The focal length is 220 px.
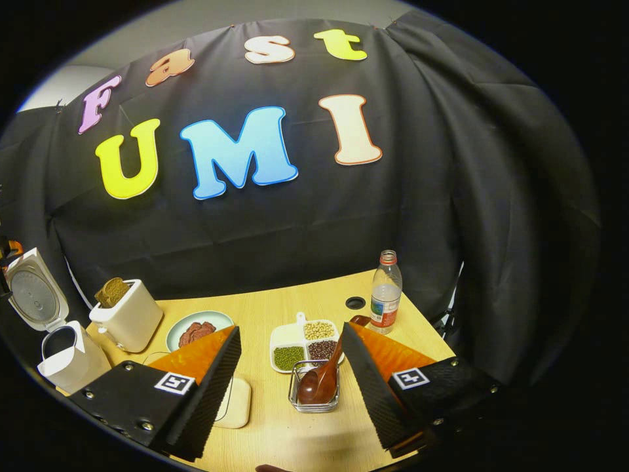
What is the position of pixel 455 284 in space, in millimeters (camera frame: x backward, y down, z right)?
(-693, 214, 575)

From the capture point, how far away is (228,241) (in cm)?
67.1

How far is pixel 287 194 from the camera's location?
664mm

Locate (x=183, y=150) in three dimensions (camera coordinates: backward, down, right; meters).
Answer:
(-0.545, -0.329, -0.420)

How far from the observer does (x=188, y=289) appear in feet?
2.27

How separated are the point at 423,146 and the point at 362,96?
0.980ft

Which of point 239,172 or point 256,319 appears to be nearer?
point 256,319

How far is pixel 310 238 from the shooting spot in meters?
0.72

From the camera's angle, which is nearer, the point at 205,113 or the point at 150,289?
the point at 205,113

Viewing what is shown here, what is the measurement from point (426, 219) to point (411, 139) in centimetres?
33.2

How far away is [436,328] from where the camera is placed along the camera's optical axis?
2.484ft

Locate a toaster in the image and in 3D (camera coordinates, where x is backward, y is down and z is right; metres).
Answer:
(126, 314), at (-0.336, 0.227, -0.466)

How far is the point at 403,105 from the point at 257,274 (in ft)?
2.99

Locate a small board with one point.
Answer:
(234,403)

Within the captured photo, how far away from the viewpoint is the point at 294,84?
21.77 inches

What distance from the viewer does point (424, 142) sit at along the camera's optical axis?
0.62m

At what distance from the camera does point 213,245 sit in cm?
66.4

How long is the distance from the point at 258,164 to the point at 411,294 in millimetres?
778

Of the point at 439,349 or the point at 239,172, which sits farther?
the point at 239,172

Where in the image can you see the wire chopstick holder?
(314,405)

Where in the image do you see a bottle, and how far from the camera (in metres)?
[385, 291], 0.360 metres
